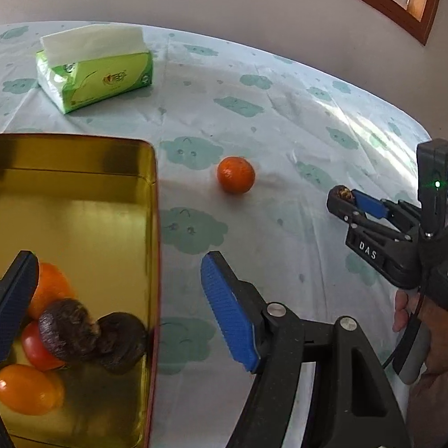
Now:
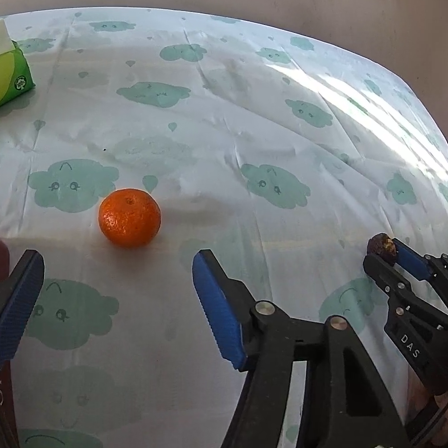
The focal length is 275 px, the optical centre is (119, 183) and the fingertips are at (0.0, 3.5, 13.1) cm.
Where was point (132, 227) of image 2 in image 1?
[241, 178]
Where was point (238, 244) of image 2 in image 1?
[295, 206]
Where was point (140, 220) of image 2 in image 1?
[246, 174]
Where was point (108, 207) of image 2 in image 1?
[225, 164]
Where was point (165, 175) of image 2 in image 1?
[251, 158]
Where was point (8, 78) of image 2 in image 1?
[140, 72]
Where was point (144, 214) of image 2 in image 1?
[248, 171]
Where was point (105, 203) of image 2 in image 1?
[225, 162]
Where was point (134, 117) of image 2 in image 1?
[228, 119]
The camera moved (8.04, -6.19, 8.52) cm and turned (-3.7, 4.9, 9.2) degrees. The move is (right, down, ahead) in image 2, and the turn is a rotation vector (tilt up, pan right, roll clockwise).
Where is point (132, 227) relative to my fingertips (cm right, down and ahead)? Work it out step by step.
Same point in image 1: (241, 178)
Lens distortion: small
Without the rotation = (241, 178) rotated by (3.7, -4.9, -9.2) degrees = (211, 144)
Parallax in y = 144 - 227 = -83 px
Pixels from centre = 144 - 183 = -39 px
Depth = (focal length * move down - pixels from centre * move ahead) / parallax = (275 * (-6.19) - (-39) * 8.52) / (-83) = (-1702.25 - (-332.28)) / (-83) = -1369.97 / (-83) = 16.5 cm
Right of the camera = (x - centre x) * depth / focal length = (132 - 119) * 16.5 / 275 = 0.8 cm
Down from the camera = (y - centre y) * depth / focal length = (227 - 183) * 16.5 / 275 = 2.6 cm
From the fingertips = (right, down, depth) - fingertips = (0.8, 2.6, 16.5) - (0.0, 3.5, 13.1) = (0.8, -0.9, 3.4) cm
Is that point where the fingertips would close? no
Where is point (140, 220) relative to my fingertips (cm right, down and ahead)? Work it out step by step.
Same point in image 1: (246, 174)
Lens distortion: significant, but it mostly cancels in the depth
Without the rotation = (246, 174) rotated by (3.7, -4.9, -9.2) degrees = (215, 139)
Parallax in y = 139 - 220 = -81 px
Pixels from centre = 139 - 183 = -44 px
Depth = (focal length * move down - pixels from centre * move ahead) / parallax = (275 * (-6.19) - (-44) * 8.52) / (-81) = (-1702.25 - (-374.88)) / (-81) = -1327.37 / (-81) = 16.4 cm
Right of the camera = (x - centre x) * depth / focal length = (140 - 119) * 16.4 / 275 = 1.3 cm
Down from the camera = (y - centre y) * depth / focal length = (220 - 183) * 16.4 / 275 = 2.2 cm
From the fingertips = (right, down, depth) - fingertips = (1.3, 2.2, 16.4) - (0.0, 3.5, 13.1) = (1.3, -1.3, 3.3) cm
Is that point where the fingertips would close? no
